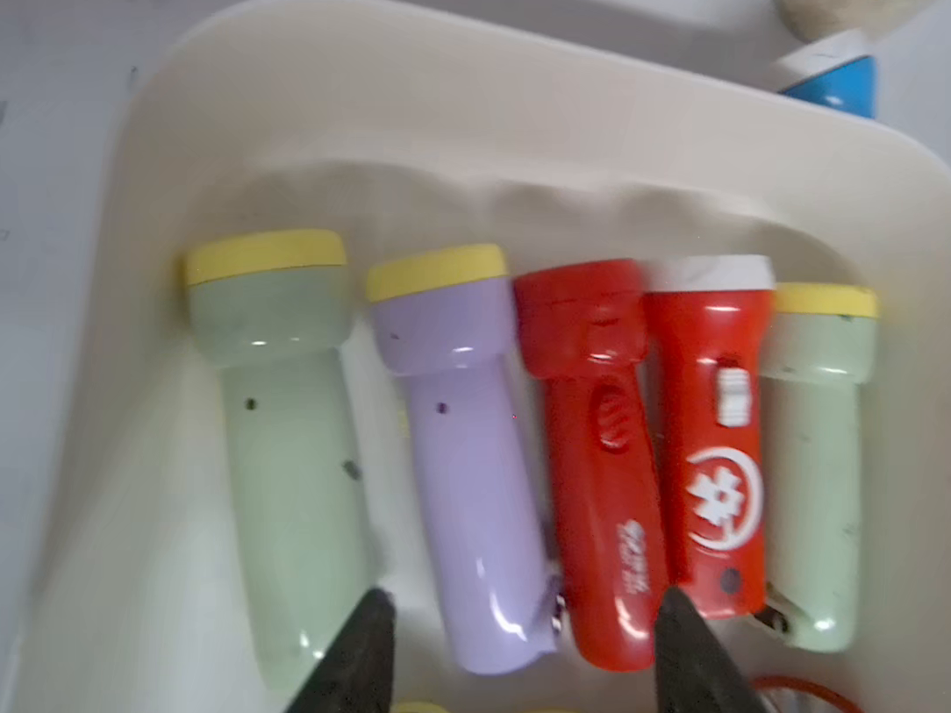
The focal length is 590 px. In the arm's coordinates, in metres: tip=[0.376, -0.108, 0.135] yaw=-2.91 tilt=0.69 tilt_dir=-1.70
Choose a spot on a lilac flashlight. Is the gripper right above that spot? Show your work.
Lilac flashlight: pixel (474, 475)
Where the gripper would land: (442, 511)
Gap right in the picture: about 0.008 m
Gap up in the picture: about 0.009 m
Picture right, in the arm's axes = (cos(yaw), sin(yaw)) = (cos(-2.91), sin(-2.91)) = (-0.973, -0.230)
Picture up, in the arm's axes = (-sin(yaw), cos(yaw)) = (0.230, -0.973)
Move = gap right * picture right + gap up * picture up = 0.008 * (-0.973, -0.230) + 0.009 * (0.230, -0.973) = (-0.006, -0.011) m
Target = tip + move = (0.376, -0.108) + (-0.006, -0.011) = (0.370, -0.119) m
Length of the move = sqrt((-0.006)^2 + (-0.011)^2) = 0.013 m
Lined up (within 0.02 m)? 0.013 < 0.02, so yes
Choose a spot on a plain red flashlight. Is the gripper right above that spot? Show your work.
Plain red flashlight: pixel (592, 467)
Where the gripper would land: (442, 511)
Gap right in the picture: about 0.045 m
Gap up in the picture: about 0.010 m
Picture right, in the arm's axes = (cos(yaw), sin(yaw)) = (cos(-2.91), sin(-2.91)) = (-0.973, -0.230)
Picture up, in the arm's axes = (-sin(yaw), cos(yaw)) = (0.230, -0.973)
Move = gap right * picture right + gap up * picture up = 0.045 * (-0.973, -0.230) + 0.010 * (0.230, -0.973) = (-0.041, -0.020) m
Target = tip + move = (0.376, -0.108) + (-0.041, -0.020) = (0.335, -0.128) m
Length of the move = sqrt((-0.041)^2 + (-0.020)^2) = 0.046 m
Lined up (within 0.02 m)? 0.046 >= 0.02, so no
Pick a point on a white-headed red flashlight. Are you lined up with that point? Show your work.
White-headed red flashlight: pixel (711, 458)
Where the gripper would land: (442, 511)
Gap right in the picture: about 0.089 m
Gap up in the picture: about 0.011 m
Picture right, in the arm's axes = (cos(yaw), sin(yaw)) = (cos(-2.91), sin(-2.91)) = (-0.973, -0.230)
Picture up, in the arm's axes = (-sin(yaw), cos(yaw)) = (0.230, -0.973)
Move = gap right * picture right + gap up * picture up = 0.089 * (-0.973, -0.230) + 0.011 * (0.230, -0.973) = (-0.084, -0.031) m
Target = tip + move = (0.376, -0.108) + (-0.084, -0.031) = (0.292, -0.139) m
Length of the move = sqrt((-0.084)^2 + (-0.031)^2) = 0.090 m
Lined up (within 0.02 m)? 0.090 >= 0.02, so no
